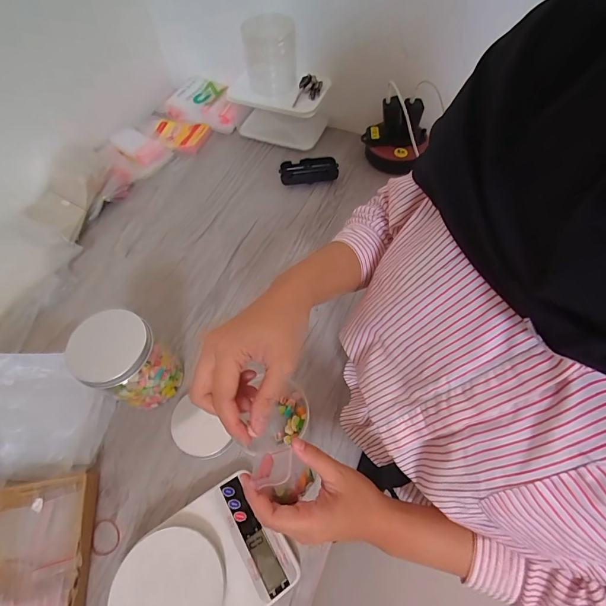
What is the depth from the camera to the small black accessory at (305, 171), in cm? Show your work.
Edge pixels: (279, 174), (338, 167)
Real span across the view ≈ 11.7 cm
Apparent span = √((338 - 279)² + (174 - 167)²) = 59 px
Focal length ≈ 350 px
Distance from the camera = focal length · real span / apparent span = 350 · 11.7 / 59 = 69.4 cm
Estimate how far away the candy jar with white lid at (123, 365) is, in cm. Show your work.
Edge pixels: (71, 334), (182, 383)
Real span across the view ≈ 15.0 cm
Apparent span = √((182 - 71)² + (383 - 334)²) = 121 px
Distance from the camera = focal length · real span / apparent span = 350 · 15.0 / 121 = 43.4 cm
